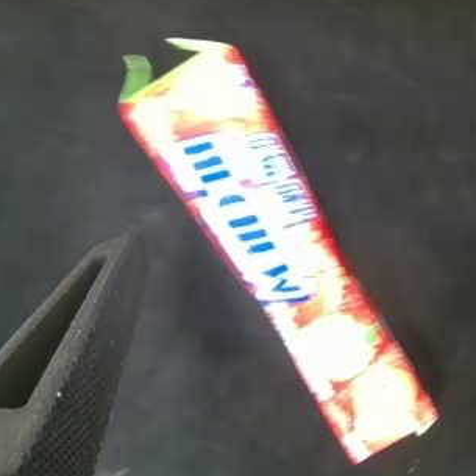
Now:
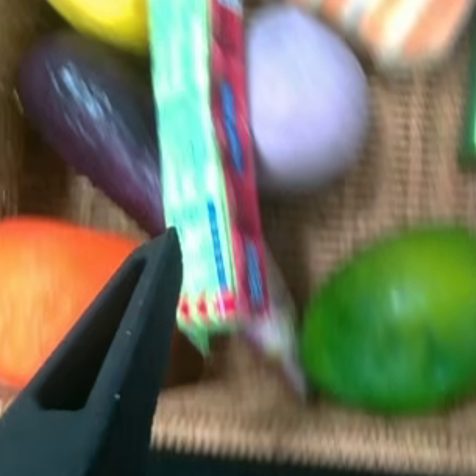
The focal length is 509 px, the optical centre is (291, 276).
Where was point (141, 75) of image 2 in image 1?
out of view
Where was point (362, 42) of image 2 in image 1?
out of view
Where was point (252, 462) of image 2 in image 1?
out of view
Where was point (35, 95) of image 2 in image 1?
out of view
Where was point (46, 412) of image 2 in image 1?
on the gripper
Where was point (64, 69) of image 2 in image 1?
out of view
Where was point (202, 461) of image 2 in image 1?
out of view
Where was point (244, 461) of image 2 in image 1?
out of view
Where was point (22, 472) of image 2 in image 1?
on the gripper
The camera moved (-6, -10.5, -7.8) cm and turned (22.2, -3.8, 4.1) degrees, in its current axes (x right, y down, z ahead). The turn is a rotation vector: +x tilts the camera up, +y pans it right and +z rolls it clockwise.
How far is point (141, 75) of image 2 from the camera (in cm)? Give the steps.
In image 1: out of view, so can't triangulate
Depth by eye ~ 19.7 cm
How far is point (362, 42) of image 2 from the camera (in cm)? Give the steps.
In image 1: out of view, so can't triangulate
Depth by eye ~ 20.5 cm
